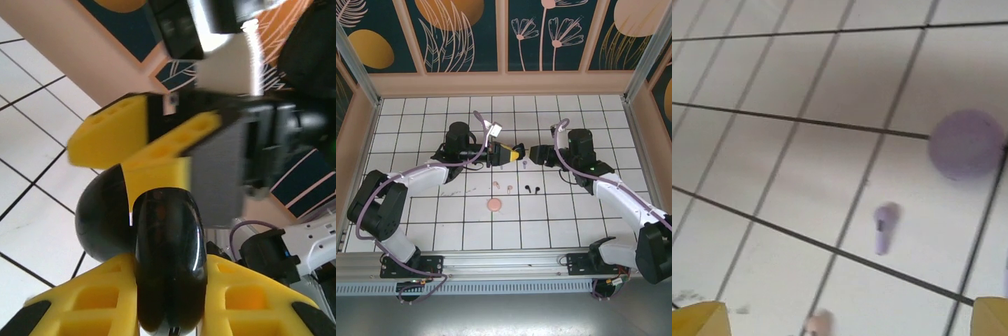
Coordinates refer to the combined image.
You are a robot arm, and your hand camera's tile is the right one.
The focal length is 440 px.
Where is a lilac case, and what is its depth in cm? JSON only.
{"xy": [966, 143], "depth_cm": 27.9}
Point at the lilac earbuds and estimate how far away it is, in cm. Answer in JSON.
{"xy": [882, 226], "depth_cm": 30.2}
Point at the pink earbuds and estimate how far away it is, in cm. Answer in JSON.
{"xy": [818, 327], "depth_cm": 29.9}
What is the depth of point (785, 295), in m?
0.334
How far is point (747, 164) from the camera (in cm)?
42.7
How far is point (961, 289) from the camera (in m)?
0.262
